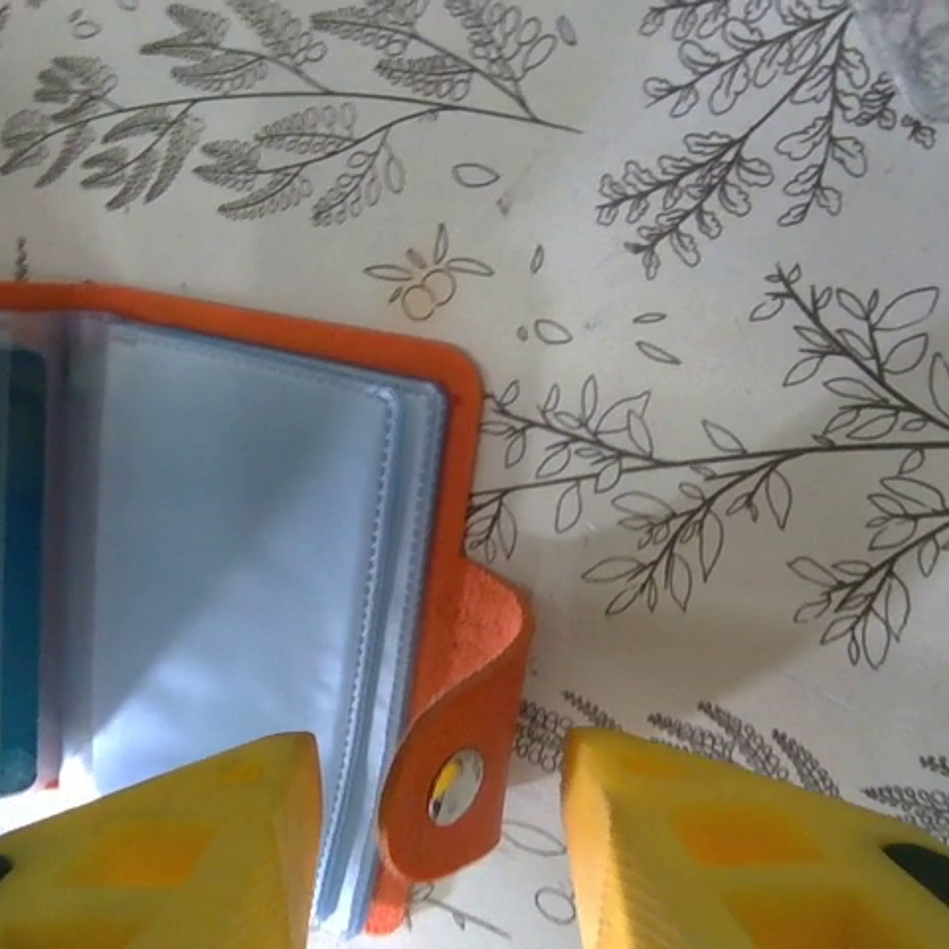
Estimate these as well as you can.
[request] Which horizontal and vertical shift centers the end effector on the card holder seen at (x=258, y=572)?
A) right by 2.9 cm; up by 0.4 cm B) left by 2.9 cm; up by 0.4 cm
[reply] B
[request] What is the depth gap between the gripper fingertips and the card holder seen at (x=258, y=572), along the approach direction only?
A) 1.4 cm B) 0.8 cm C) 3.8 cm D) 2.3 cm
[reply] C
